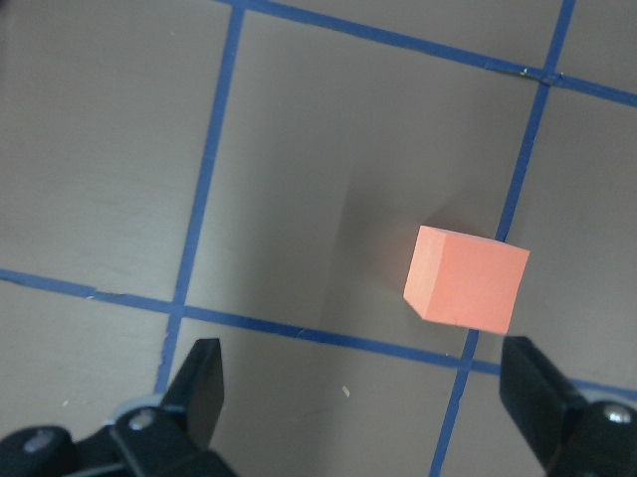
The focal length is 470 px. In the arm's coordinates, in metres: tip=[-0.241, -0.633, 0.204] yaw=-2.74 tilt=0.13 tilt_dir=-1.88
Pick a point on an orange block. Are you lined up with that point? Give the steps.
Orange block: pixel (465, 277)
Where the gripper would land: (324, 256)
Offset right in the image ≈ 0.095 m
Offset up in the image ≈ -0.009 m
Image right, in the arm's axes = (cos(yaw), sin(yaw)) = (cos(-2.74), sin(-2.74)) = (-0.920, -0.391)
Image up, in the arm's axes = (-sin(yaw), cos(yaw)) = (0.391, -0.920)
Move = offset right · image right + offset up · image up = 0.095 · (-0.920, -0.391) + (-0.009) · (0.391, -0.920) = (-0.091, -0.029) m
Goal = tip + move = (-0.241, -0.633) + (-0.091, -0.029) = (-0.332, -0.662) m
Distance to move = √((-0.091)² + (-0.029)²) = 0.096 m
Lined up (within 0.02 m)? 0.096 ≥ 0.02, so no
